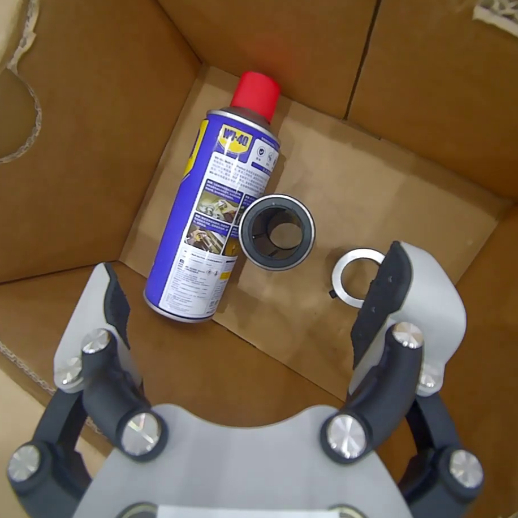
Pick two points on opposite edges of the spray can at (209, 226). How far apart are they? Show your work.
Actual span ≈ 19.5 cm
Edges: (176, 320), (263, 74)
Span in the image = √((263 − 176)² + (320 − 74)²) = 261 px
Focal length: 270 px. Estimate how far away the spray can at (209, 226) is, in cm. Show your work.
Distance from the camera = focal length × actual span ÷ span in the image = 270 × 19.5 ÷ 261 = 20.2 cm
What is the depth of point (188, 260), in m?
0.20
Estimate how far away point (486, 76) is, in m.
0.10
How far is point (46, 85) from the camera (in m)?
0.14
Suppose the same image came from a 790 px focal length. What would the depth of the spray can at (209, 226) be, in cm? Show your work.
Distance from the camera = focal length × actual span ÷ span in the image = 790 × 19.5 ÷ 261 = 59.0 cm
